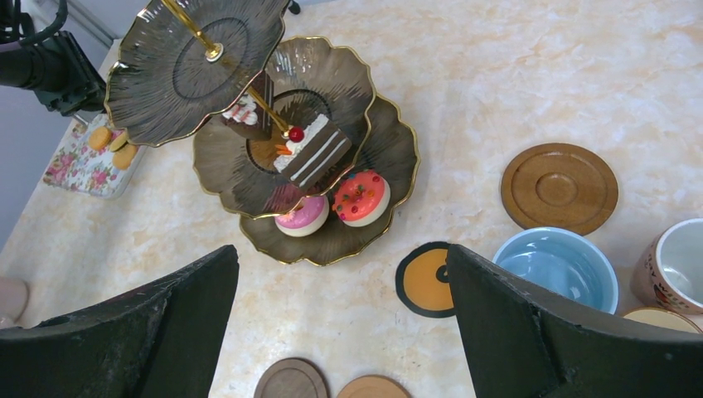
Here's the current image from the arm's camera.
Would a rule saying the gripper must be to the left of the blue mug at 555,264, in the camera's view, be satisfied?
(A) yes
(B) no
(A) yes

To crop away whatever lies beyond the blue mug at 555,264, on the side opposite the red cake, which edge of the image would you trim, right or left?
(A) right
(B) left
(A) right

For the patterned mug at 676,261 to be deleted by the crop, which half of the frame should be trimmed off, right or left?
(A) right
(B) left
(A) right

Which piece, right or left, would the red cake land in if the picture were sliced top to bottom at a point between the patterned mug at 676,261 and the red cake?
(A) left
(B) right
(A) left

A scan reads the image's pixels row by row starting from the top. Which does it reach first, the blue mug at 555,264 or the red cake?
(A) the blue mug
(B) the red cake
(B) the red cake

